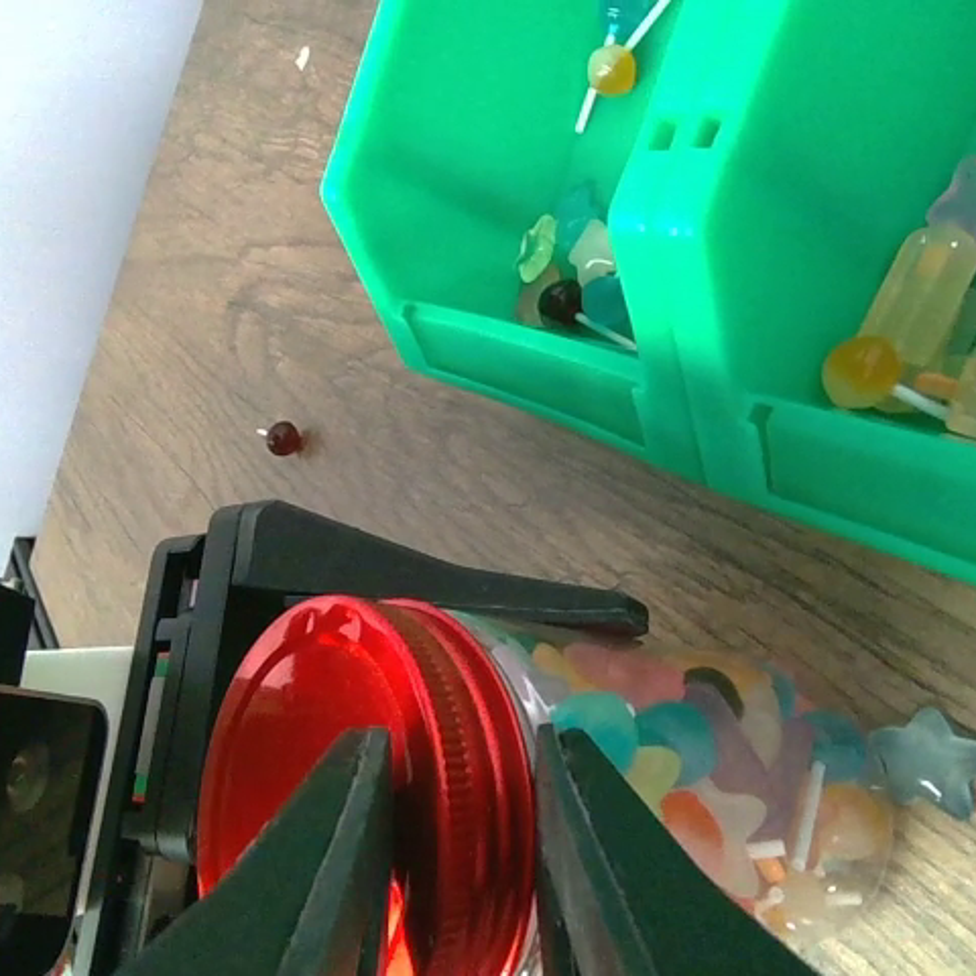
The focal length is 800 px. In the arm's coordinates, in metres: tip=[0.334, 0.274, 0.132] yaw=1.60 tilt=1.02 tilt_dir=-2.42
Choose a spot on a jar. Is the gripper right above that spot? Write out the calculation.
Jar: at (759, 777)
Going straight down, the gripper lands at: (462, 774)
Offset right in the picture ≈ 0.005 m
Offset up in the picture ≈ -0.003 m
Picture right, in the arm's axes = (cos(yaw), sin(yaw)) = (cos(1.60), sin(1.60)) = (-0.029, 1.000)
Picture up, in the arm's axes = (-sin(yaw), cos(yaw)) = (-1.000, -0.029)
Move = offset right × picture right + offset up × picture up = 0.005 × (-0.029, 1.000) + (-0.003) × (-1.000, -0.029) = (0.003, 0.005) m
New position = tip + move = (0.334, 0.274) + (0.003, 0.005) = (0.337, 0.279) m
Length of the move = √(0.003² + 0.005²) = 0.006 m
Lined up (within 0.02 m)? 0.006 < 0.02, so yes
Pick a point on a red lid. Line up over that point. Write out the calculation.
Red lid: at (342, 661)
Going straight down, the gripper lands at: (462, 774)
Offset right in the picture ≈ -0.019 m
Offset up in the picture ≈ 0.014 m
Picture right, in the arm's axes = (cos(yaw), sin(yaw)) = (cos(1.60), sin(1.60)) = (-0.029, 1.000)
Picture up, in the arm's axes = (-sin(yaw), cos(yaw)) = (-1.000, -0.029)
Move = offset right × picture right + offset up × picture up = -0.019 × (-0.029, 1.000) + 0.014 × (-1.000, -0.029) = (-0.013, -0.019) m
New position = tip + move = (0.334, 0.274) + (-0.013, -0.019) = (0.321, 0.255) m
Length of the move = √((-0.013)² + (-0.019)²) = 0.023 m
Already lined up (within 0.02 m)? 0.023 ≥ 0.02, so no
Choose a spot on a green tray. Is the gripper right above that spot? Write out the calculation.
Green tray: at (789, 133)
Going straight down, the gripper lands at: (462, 774)
Offset right in the picture ≈ 0.030 m
Offset up in the picture ≈ 0.102 m
Picture right, in the arm's axes = (cos(yaw), sin(yaw)) = (cos(1.60), sin(1.60)) = (-0.029, 1.000)
Picture up, in the arm's axes = (-sin(yaw), cos(yaw)) = (-1.000, -0.029)
Move = offset right × picture right + offset up × picture up = 0.030 × (-0.029, 1.000) + 0.102 × (-1.000, -0.029) = (-0.103, 0.027) m
New position = tip + move = (0.334, 0.274) + (-0.103, 0.027) = (0.231, 0.301) m
Length of the move = √((-0.103)² + 0.027²) = 0.106 m
Lined up (within 0.02 m)? 0.106 ≥ 0.02, so no
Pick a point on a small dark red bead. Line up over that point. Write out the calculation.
Small dark red bead: at (283, 438)
Going straight down, the gripper lands at: (462, 774)
Offset right in the picture ≈ -0.225 m
Offset up in the picture ≈ 0.125 m
Picture right, in the arm's axes = (cos(yaw), sin(yaw)) = (cos(1.60), sin(1.60)) = (-0.029, 1.000)
Picture up, in the arm's axes = (-sin(yaw), cos(yaw)) = (-1.000, -0.029)
Move = offset right × picture right + offset up × picture up = -0.225 × (-0.029, 1.000) + 0.125 × (-1.000, -0.029) = (-0.118, -0.229) m
New position = tip + move = (0.334, 0.274) + (-0.118, -0.229) = (0.216, 0.045) m
Length of the move = √((-0.118)² + (-0.229)²) = 0.258 m
Already lined up (within 0.02 m)? 0.258 ≥ 0.02, so no
